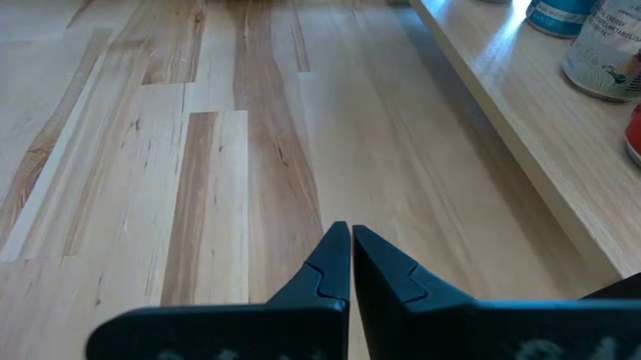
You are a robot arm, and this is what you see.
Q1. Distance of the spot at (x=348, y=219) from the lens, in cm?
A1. 19.9 cm.

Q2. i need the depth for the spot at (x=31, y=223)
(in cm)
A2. 18.5 cm.

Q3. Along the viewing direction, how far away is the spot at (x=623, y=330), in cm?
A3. 3.5 cm.

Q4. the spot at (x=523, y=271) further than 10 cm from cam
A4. Yes.

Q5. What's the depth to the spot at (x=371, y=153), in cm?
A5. 23.5 cm.

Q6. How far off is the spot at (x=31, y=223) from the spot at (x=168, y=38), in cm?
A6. 20.9 cm.

